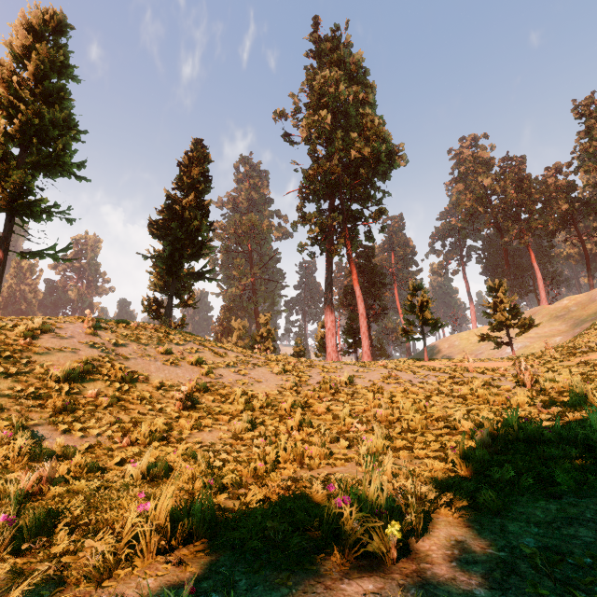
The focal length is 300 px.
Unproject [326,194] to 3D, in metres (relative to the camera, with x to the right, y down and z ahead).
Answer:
(3.16, -11.96, 34.31)

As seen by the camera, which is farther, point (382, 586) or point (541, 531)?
point (541, 531)

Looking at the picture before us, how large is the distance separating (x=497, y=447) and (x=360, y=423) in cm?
355

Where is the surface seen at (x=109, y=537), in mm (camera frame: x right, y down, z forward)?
(-1437, 1821, 2271)

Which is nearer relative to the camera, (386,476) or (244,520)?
(244,520)

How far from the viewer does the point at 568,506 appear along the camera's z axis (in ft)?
7.78

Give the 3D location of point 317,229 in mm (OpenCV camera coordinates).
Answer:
(1802, -6548, 28125)

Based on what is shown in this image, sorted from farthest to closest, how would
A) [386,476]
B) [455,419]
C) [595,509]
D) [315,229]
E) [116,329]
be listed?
[315,229], [116,329], [455,419], [386,476], [595,509]

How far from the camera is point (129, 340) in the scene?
12.6 meters

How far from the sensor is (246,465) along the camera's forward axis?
441 centimetres

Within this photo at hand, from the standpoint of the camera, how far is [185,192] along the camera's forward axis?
81.0ft

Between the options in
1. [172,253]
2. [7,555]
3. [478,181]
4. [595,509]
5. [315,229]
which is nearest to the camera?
[7,555]

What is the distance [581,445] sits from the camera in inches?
138

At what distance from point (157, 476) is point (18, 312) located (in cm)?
10228

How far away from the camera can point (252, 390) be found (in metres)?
10.7

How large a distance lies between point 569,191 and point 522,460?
7488 centimetres

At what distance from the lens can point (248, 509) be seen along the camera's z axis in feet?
8.91

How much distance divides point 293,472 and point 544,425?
3.92 m

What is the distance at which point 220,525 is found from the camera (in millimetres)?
2447

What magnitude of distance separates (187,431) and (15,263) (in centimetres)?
10253

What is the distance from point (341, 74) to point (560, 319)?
42249 mm

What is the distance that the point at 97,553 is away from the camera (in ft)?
6.53
